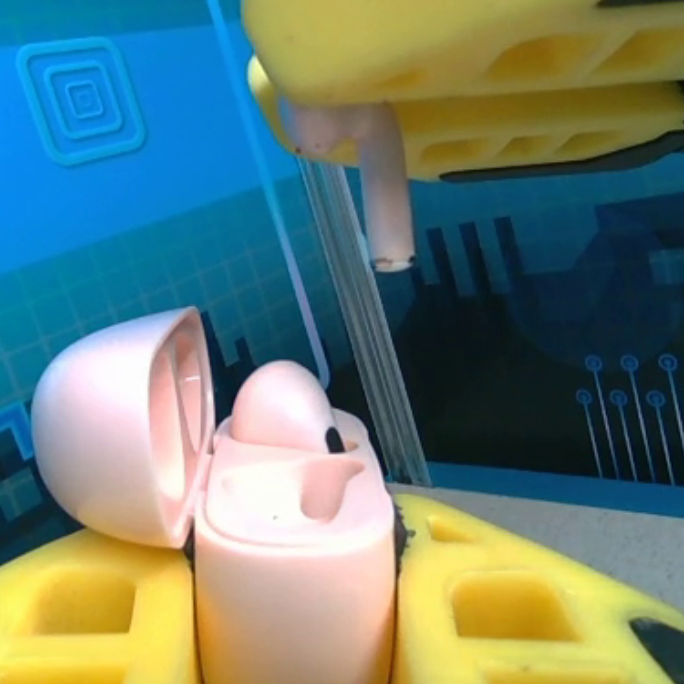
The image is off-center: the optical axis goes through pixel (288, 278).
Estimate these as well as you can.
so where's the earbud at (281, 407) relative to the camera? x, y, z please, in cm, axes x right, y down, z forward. -0.1, 1.5, 8.5
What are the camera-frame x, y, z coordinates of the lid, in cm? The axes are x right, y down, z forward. -1.7, 1.3, 7.2
